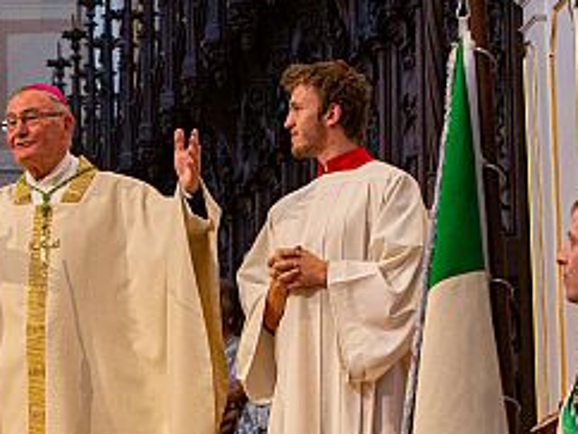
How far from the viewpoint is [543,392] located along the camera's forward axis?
9.33 meters

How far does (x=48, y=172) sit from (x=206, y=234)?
2.01 feet

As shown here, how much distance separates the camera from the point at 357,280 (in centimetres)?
786

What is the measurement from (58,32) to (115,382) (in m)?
12.8

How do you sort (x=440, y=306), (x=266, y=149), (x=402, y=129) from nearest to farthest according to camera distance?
(x=440, y=306)
(x=402, y=129)
(x=266, y=149)

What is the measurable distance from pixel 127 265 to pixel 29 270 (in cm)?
31

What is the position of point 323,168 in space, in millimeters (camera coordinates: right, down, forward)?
(99, -141, 8200)

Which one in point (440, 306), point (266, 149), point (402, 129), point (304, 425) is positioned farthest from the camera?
point (266, 149)

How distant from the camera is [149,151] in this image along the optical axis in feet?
51.6

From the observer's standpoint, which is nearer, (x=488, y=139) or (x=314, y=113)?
(x=488, y=139)

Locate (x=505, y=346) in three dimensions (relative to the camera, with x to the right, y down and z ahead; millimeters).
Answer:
(376, 227, 4974)

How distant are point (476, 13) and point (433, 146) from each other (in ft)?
14.6

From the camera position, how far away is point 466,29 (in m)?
4.91

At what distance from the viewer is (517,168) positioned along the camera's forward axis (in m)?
9.73

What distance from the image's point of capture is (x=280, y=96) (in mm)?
13626

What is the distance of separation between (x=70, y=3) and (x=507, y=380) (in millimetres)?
16754

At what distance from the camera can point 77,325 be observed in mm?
8816

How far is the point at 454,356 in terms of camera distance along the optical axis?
468 cm

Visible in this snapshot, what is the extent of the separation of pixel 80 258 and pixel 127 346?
1.03ft

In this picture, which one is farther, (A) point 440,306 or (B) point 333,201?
(B) point 333,201

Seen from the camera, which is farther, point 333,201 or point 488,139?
point 333,201

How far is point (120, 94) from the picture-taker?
1677 centimetres

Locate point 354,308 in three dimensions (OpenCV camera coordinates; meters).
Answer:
(0.18, 0.25, 7.82)
